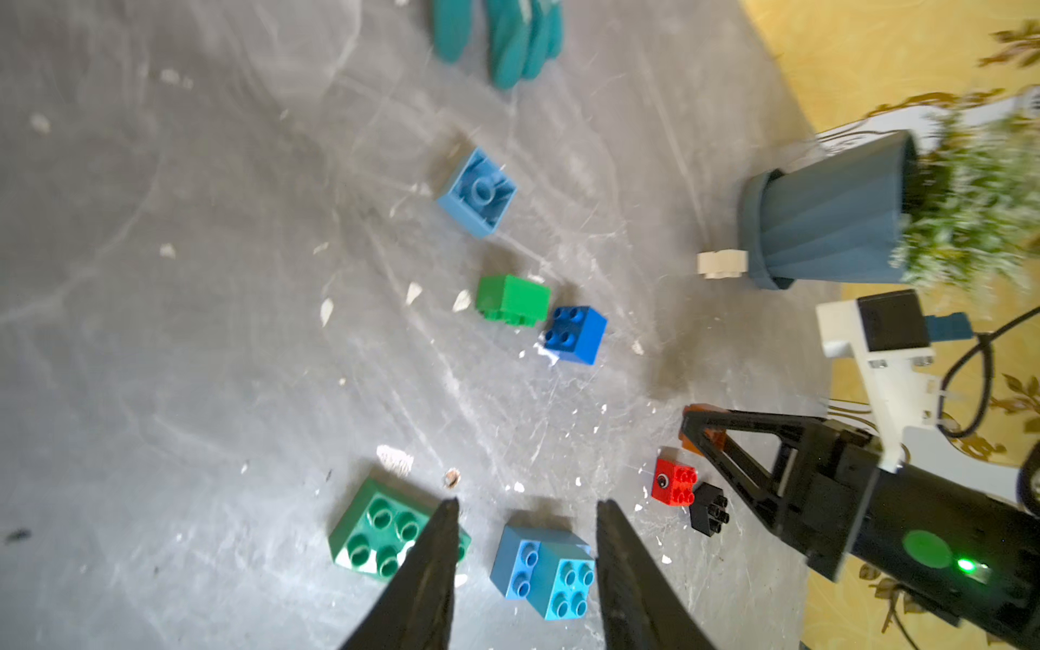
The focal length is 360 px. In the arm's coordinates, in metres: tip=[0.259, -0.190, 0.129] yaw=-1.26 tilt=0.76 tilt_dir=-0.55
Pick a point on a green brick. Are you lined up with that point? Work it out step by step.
Green brick: pixel (384, 520)
Spot straight below the gripper: (389, 417)
Error right in the image ≈ -0.008 m
Error up in the image ≈ -0.041 m
Image right, in the arm's axes = (cos(yaw), sin(yaw)) = (cos(-1.26), sin(-1.26)) = (0.306, -0.952)
Image up, in the arm's axes = (-sin(yaw), cos(yaw)) = (0.952, 0.306)
Move = error right × image right + error up × image up = -0.008 × (0.306, -0.952) + (-0.041) × (0.952, 0.306) = (-0.041, -0.005) m
New position = tip + move = (0.259, -0.190) + (-0.041, -0.005) = (0.218, -0.195) m
Distance to move = √((-0.041)² + (-0.005)²) = 0.041 m
Lined up (within 0.02 m)? 0.041 ≥ 0.02, so no
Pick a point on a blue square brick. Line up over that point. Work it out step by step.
Blue square brick: pixel (478, 193)
Spot straight below the gripper: (389, 417)
Error right in the image ≈ 0.046 m
Error up in the image ≈ 0.115 m
Image right, in the arm's axes = (cos(yaw), sin(yaw)) = (cos(-1.26), sin(-1.26)) = (0.306, -0.952)
Image up, in the arm's axes = (-sin(yaw), cos(yaw)) = (0.952, 0.306)
Move = error right × image right + error up × image up = 0.046 × (0.306, -0.952) + 0.115 × (0.952, 0.306) = (0.124, -0.009) m
New position = tip + move = (0.259, -0.190) + (0.124, -0.009) = (0.383, -0.199) m
Distance to move = √(0.124² + (-0.009)²) = 0.124 m
Lined up before moving (within 0.02 m)? 0.124 ≥ 0.02, so no
